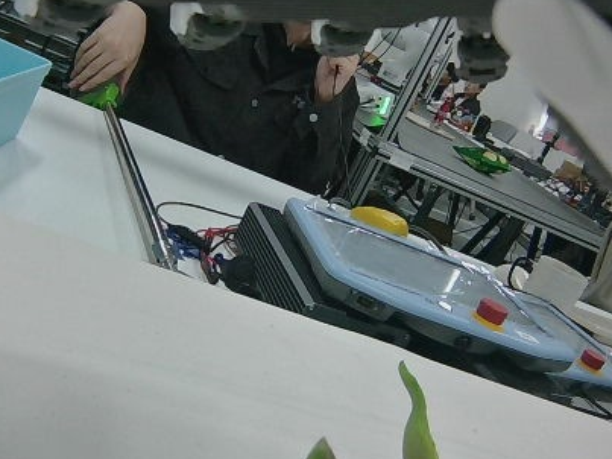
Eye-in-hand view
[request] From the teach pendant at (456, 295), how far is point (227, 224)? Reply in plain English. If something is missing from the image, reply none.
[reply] They're about 32.7 cm apart.
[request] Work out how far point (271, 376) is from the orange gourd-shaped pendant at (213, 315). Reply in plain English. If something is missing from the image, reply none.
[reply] none
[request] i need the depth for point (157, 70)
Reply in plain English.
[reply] That's 136.2 cm.
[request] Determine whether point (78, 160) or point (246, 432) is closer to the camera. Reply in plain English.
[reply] Point (246, 432) is closer.
